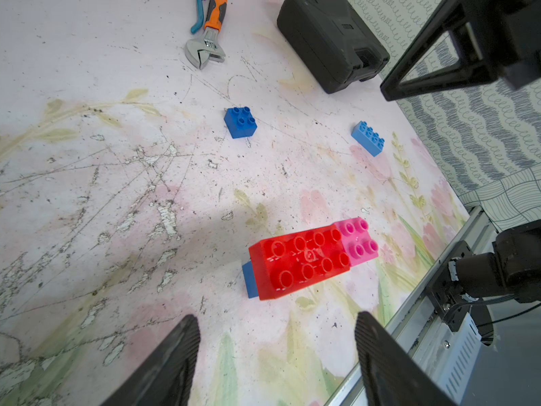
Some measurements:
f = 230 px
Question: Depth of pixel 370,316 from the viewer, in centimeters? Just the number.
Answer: 8.8

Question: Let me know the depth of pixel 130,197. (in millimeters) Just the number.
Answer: 221

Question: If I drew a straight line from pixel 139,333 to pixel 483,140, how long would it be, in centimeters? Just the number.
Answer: 78.0

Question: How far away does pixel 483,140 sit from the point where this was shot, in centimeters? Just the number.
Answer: 55.4

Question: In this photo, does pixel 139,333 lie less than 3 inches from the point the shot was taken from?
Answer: nope

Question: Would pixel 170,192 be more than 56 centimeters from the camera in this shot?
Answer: nope

